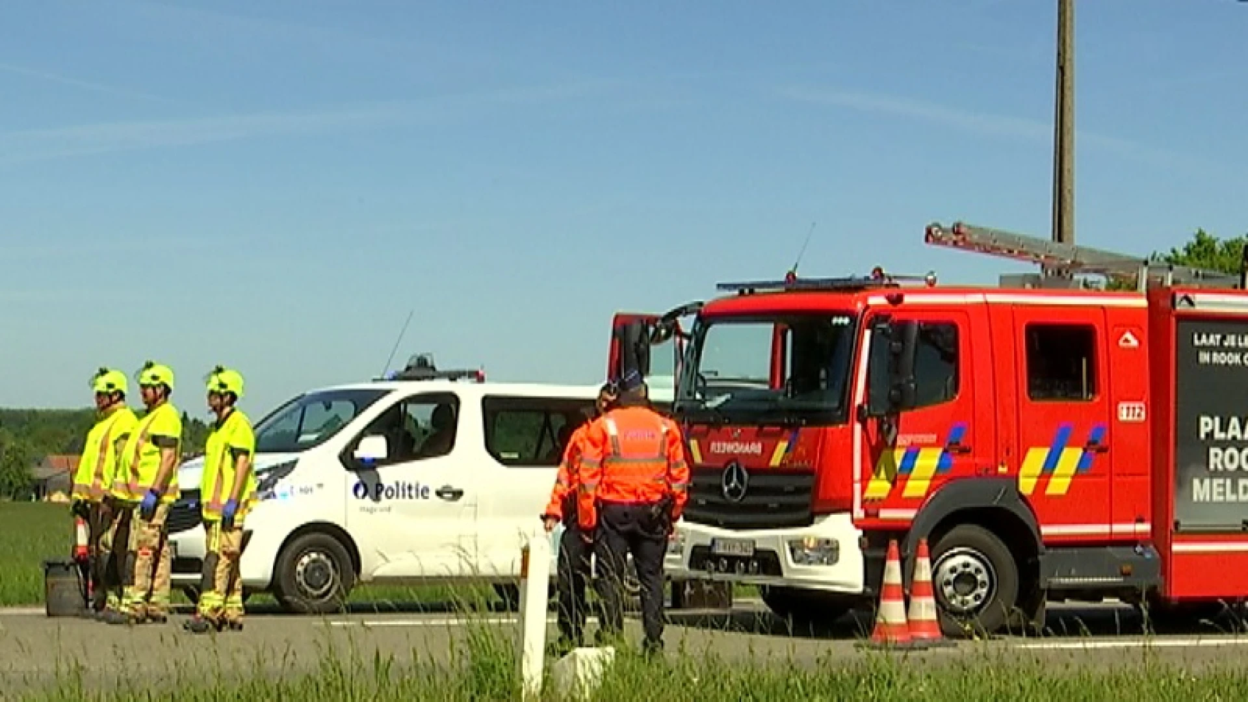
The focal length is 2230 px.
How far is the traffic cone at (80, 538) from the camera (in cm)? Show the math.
Opposite edges: (80, 516), (80, 560)
Real size: about 35.0 cm
Size in the image = 560 - 516 = 44 px
Distance = focal length * real size / size in the image = 2230 * 35.0 / 44 = 1773.9 cm
